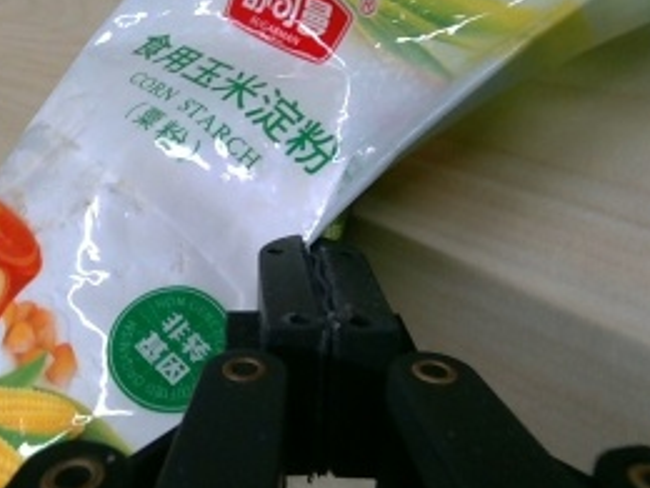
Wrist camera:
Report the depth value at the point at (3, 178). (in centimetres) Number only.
12.1
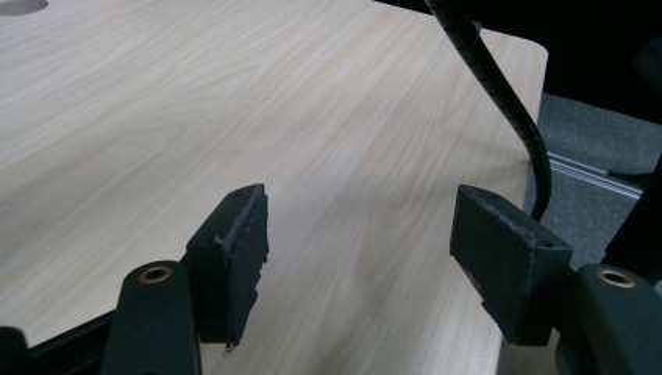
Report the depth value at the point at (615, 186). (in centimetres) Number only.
112.7
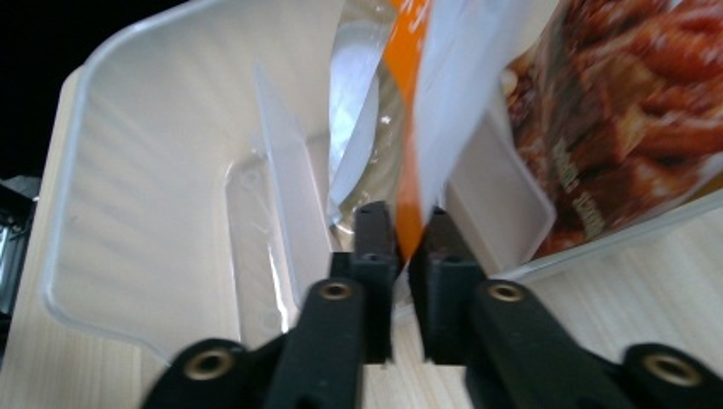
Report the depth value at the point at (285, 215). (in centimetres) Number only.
21.0
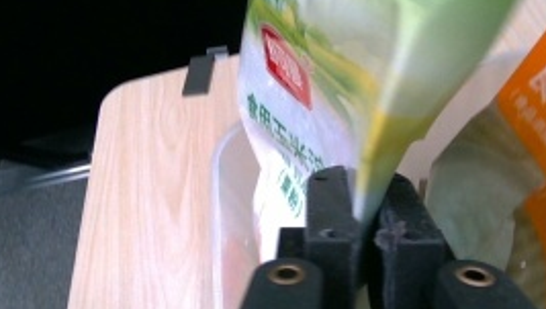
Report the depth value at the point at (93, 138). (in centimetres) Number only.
128.9
